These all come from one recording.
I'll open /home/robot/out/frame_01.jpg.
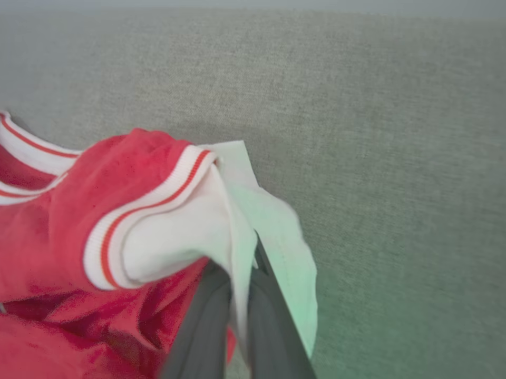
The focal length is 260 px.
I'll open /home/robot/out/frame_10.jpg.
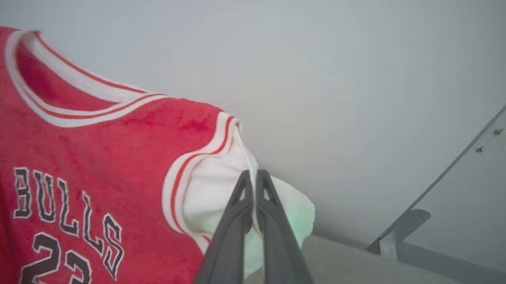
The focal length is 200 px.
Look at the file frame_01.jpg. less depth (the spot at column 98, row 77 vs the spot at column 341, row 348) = the spot at column 341, row 348
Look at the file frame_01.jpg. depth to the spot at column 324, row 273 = 5.6 inches
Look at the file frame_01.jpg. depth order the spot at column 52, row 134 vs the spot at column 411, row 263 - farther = the spot at column 52, row 134
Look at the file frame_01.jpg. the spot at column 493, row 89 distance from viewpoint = 5.8 inches
